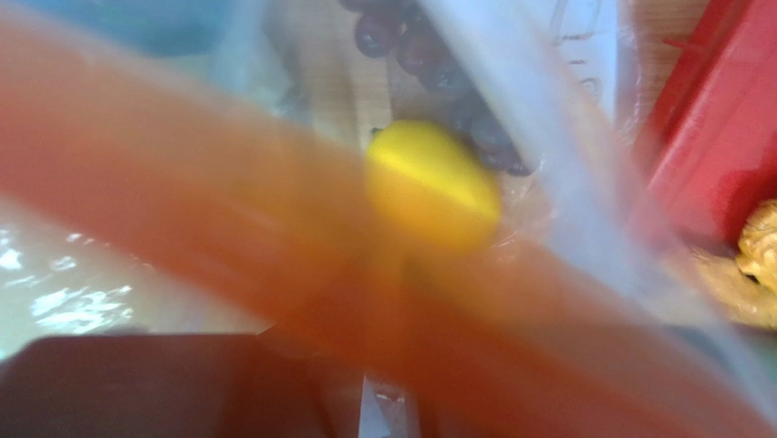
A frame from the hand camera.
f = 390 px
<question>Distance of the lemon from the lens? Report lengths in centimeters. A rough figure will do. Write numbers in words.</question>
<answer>twenty-three centimetres</answer>
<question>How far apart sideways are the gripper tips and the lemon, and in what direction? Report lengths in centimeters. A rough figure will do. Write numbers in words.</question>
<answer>three centimetres right</answer>
